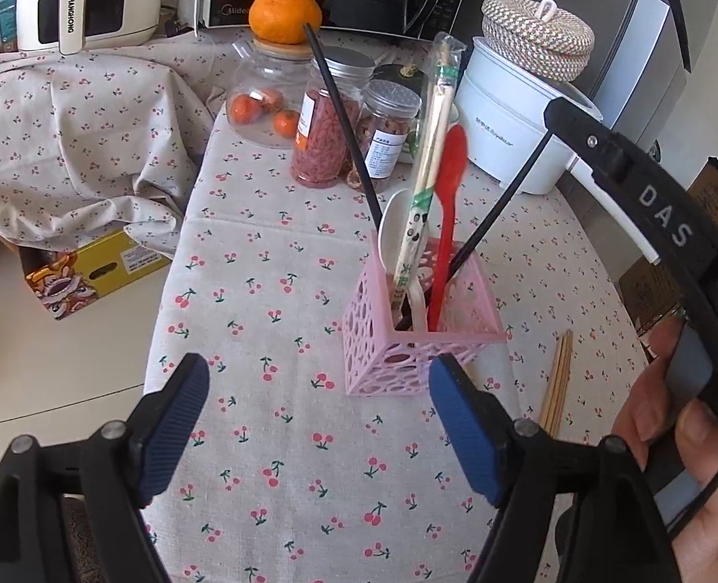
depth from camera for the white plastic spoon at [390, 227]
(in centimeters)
17.9 cm
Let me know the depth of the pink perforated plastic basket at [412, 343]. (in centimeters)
17.5 cm
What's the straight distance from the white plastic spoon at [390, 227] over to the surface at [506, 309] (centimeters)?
22.5 cm
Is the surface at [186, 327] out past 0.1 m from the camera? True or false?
True
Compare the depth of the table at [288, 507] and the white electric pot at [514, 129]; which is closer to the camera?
The table
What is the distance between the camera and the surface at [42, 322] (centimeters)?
44.6 cm
